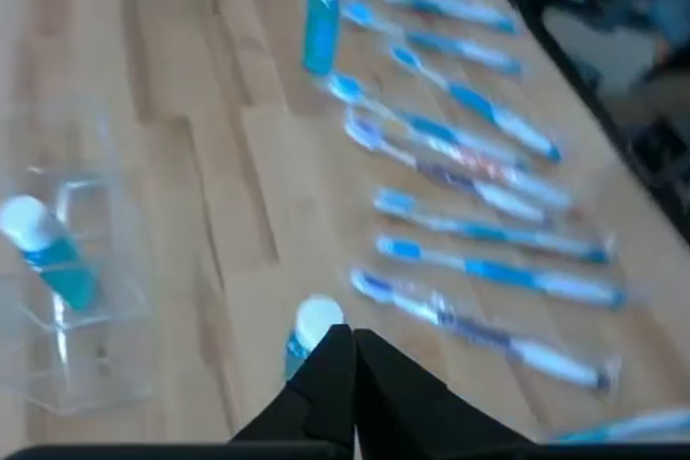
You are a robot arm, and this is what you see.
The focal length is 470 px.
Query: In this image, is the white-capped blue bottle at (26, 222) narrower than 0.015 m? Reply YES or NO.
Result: NO.
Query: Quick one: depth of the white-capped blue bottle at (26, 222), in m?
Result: 0.238 m.
